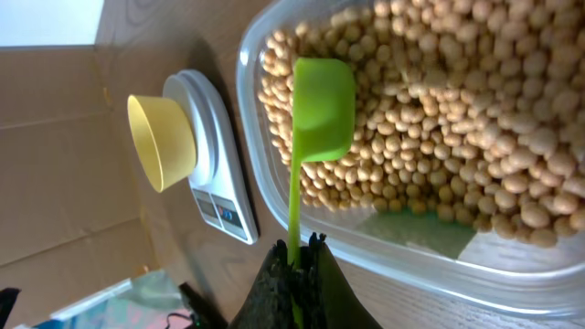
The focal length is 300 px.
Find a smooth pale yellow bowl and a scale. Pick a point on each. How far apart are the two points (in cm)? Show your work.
Smooth pale yellow bowl: pixel (163, 136), depth ≈ 31.2 cm
Scale: pixel (216, 178), depth ≈ 36.5 cm
Gap in the image plane ≈ 6.4 cm
Depth gap = 36.5 − 31.2 = 5.3 cm
Total distance = √(gap in the image plane² + depth gap²) = √(6.4² + 5.3²) = 8.3 cm
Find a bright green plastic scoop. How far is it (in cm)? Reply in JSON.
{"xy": [324, 104], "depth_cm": 11.6}
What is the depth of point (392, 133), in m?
0.132
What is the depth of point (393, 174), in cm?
13.8
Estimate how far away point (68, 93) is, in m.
0.926
